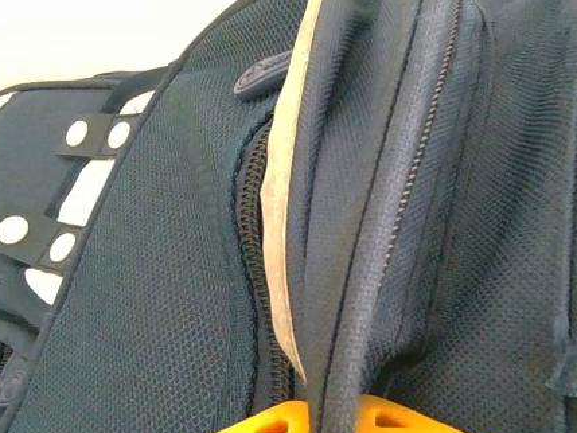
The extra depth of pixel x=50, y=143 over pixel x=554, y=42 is 25.5 centimeters.
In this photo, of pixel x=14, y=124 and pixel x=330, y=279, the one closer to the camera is pixel x=330, y=279.
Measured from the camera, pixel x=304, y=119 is 9.6 centimeters away.
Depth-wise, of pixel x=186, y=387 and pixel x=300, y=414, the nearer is pixel x=300, y=414.
